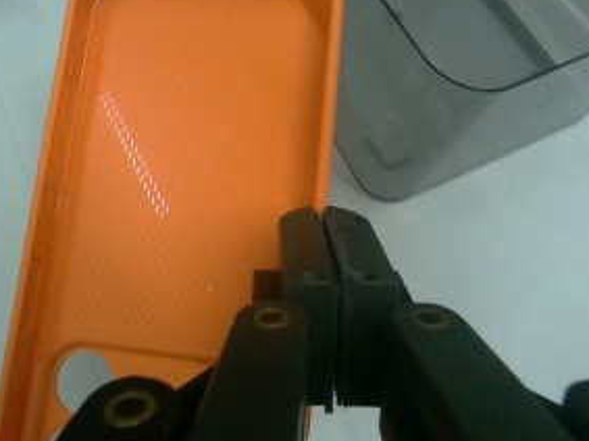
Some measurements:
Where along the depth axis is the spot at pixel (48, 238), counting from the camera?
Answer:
Roughly 0.10 m
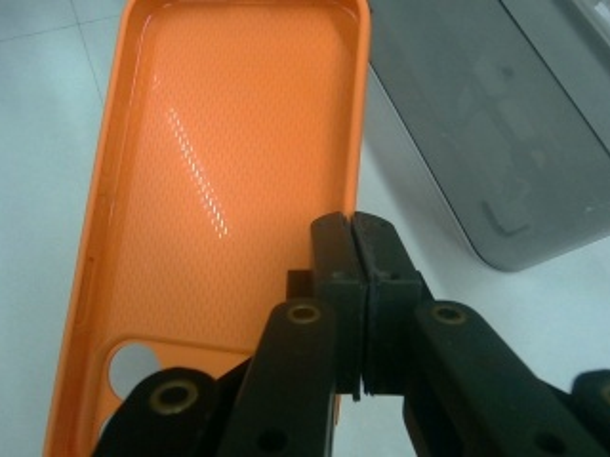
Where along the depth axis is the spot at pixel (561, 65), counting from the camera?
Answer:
Roughly 0.27 m
